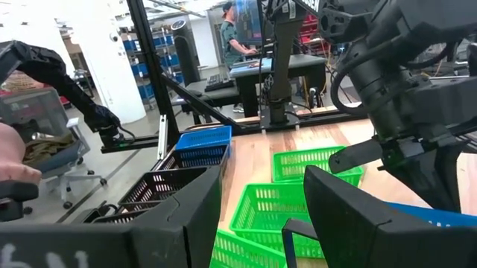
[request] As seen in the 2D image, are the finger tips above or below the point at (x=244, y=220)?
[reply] above
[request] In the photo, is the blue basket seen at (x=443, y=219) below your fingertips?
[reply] yes
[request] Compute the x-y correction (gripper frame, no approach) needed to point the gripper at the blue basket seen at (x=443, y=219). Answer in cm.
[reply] right: 20.0 cm and down: 11.1 cm
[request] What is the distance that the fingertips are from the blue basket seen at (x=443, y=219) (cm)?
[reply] approx. 25.0 cm
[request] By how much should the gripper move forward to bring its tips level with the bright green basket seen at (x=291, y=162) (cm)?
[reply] approx. 37.3 cm
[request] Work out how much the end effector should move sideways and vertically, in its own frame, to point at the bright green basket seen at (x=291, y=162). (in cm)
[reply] right: 10.6 cm and down: 18.6 cm
